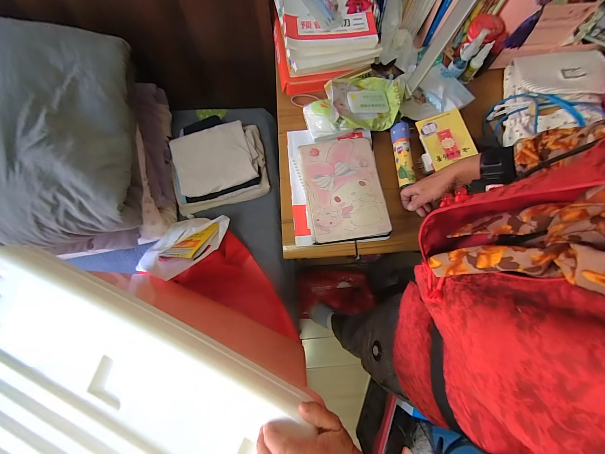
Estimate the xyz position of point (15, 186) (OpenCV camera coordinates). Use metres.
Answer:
(-0.563, -0.079, 0.502)

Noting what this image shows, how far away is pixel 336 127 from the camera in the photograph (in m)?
0.624

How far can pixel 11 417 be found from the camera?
0.362m

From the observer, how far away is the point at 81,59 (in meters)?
0.562

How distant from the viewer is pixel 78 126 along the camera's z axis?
54.8 centimetres

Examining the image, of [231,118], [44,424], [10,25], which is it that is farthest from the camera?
[231,118]

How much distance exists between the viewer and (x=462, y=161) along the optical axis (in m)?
0.482

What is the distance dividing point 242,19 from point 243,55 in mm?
142

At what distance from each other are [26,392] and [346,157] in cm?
68.7

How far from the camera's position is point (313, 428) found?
0.313 metres

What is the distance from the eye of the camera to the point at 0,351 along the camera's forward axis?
0.387 meters

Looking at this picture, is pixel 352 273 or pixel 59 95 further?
pixel 352 273

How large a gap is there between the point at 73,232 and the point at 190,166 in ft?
1.124

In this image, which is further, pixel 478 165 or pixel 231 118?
pixel 231 118

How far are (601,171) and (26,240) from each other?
2.747 feet

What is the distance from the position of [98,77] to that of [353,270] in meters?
1.021

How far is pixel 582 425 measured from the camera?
0.141 m

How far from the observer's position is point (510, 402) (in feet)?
0.558

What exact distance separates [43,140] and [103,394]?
1.623 feet

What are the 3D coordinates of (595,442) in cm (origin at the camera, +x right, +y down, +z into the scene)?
(15.4, 11.3, 13.4)

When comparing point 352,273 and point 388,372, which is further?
point 352,273

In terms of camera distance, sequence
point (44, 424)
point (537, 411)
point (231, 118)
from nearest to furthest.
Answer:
point (537, 411) → point (44, 424) → point (231, 118)

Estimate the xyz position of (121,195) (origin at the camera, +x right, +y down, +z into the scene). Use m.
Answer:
(-0.393, -0.068, 0.556)
